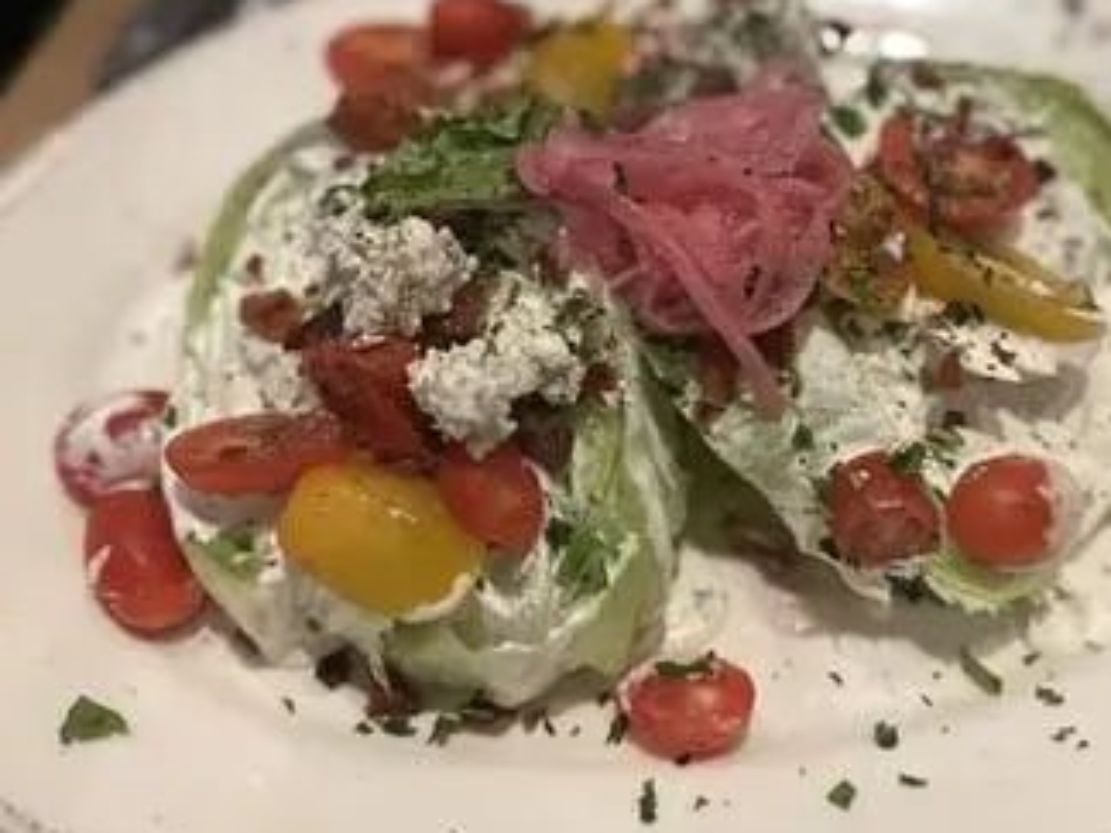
Compute the depth of the wedge salad in camera coordinates. I need it in millimeters. Roughly is fine. Tell me briefly.
Roughly 663 millimeters from the viewpoint.
Does the yellow cherry tomato seen at x=375, y=536 sit beyond the 300 millimeters mark from the camera?
Yes
the depth at the surface at x=989, y=111? I need it in millimeters. Roughly is fine. Tell me briefly.
Roughly 724 millimeters.
What's the depth to the baby iceberg lettuce wedge seen at x=420, y=426? I need it in millimeters. Roughly is fine. Tell me briefly.
631 millimeters.
Depth of the halved cherry tomato seen at x=255, y=454 from the viewer? I need it in millimeters. Roughly is fine. Answer in a sentence.
I'd estimate 639 millimeters.
Looking at this photo, what's the depth of the surface at x=389, y=714? I need it in millimeters. Roughly is fine. Tell me briefly.
Estimated at 639 millimeters.
Please report the distance between the lens and the surface at x=1064, y=337. I need it in millimeters. Roughly is fine. Tell me briefly.
668 millimeters or so.
